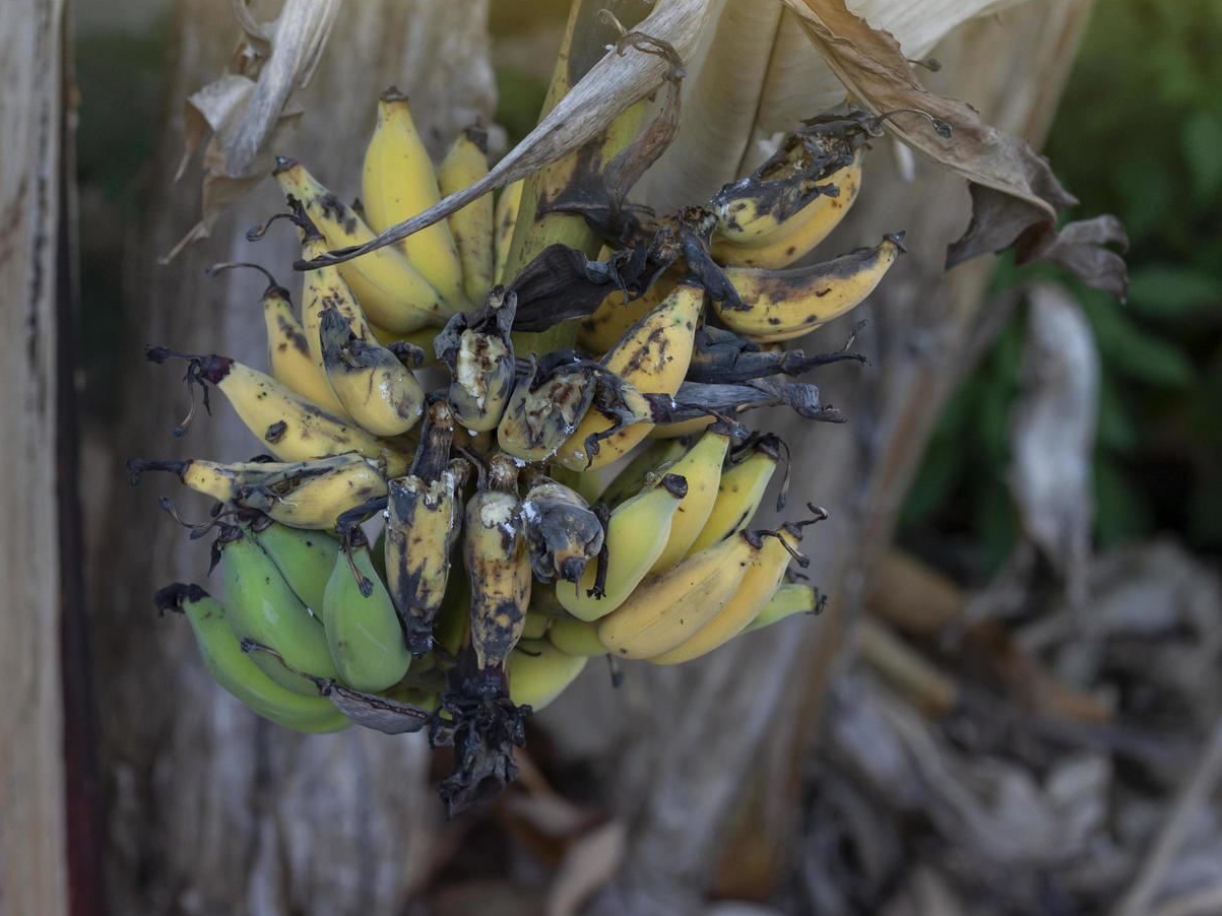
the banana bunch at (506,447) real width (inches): 15
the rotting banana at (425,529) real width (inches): 1
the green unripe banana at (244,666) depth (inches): 28
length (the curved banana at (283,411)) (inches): 5
